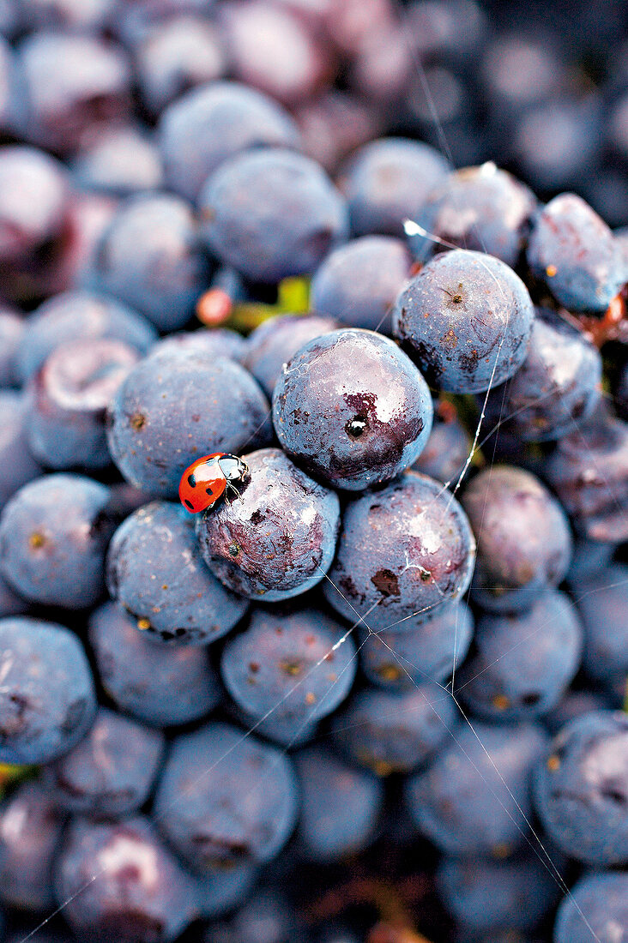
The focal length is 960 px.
**What is the true length of the dark purple grape at (x=184, y=416), not its size in pixels, in centimeters?**
1.5cm

**Work out how far the ladybug red shell is from the camera's viewpoint. Answer in centimeters.**
8.4cm

